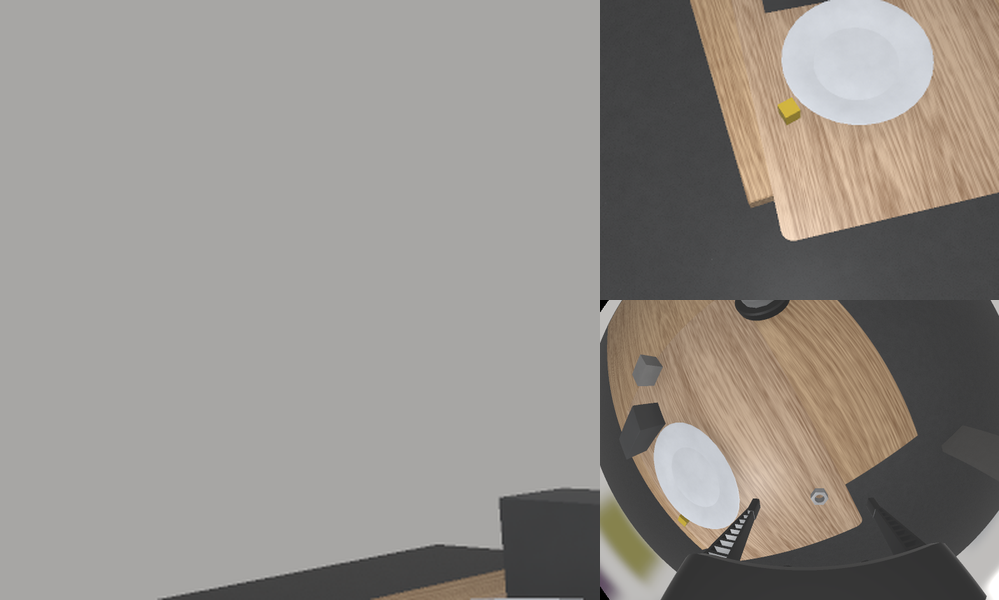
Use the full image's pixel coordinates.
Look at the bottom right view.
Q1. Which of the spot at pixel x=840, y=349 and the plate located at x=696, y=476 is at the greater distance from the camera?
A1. The plate located at x=696, y=476

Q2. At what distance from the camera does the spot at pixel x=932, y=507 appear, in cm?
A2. About 120.0 centimetres

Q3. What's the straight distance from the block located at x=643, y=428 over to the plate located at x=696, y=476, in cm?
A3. About 14.6 centimetres

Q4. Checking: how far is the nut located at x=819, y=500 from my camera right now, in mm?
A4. About 257 millimetres

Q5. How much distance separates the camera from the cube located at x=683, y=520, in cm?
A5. About 28.2 centimetres

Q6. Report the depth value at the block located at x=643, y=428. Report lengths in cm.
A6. About 17.9 centimetres

